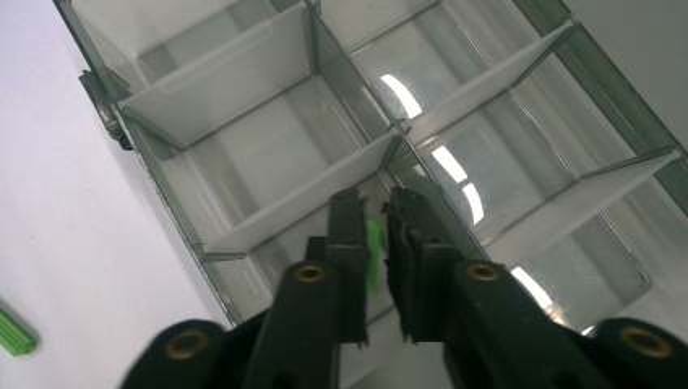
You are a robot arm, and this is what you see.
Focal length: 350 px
Query: What's the depth to the box at pixel 244,73? A rough figure will do. It may not be in the frame, in which case answer n/a.
Result: Seen from the camera, the box at pixel 244,73 lies at a depth of 5 inches.
